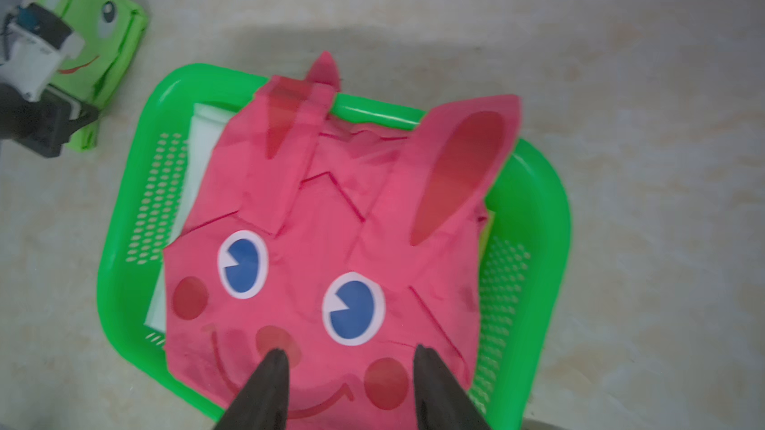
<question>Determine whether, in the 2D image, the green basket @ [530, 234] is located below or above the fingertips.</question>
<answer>above</answer>
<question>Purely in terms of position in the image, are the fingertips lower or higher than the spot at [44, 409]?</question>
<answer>higher</answer>
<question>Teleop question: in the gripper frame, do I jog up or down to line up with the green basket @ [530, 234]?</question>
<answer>down</answer>
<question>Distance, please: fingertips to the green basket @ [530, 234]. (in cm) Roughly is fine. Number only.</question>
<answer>16</answer>
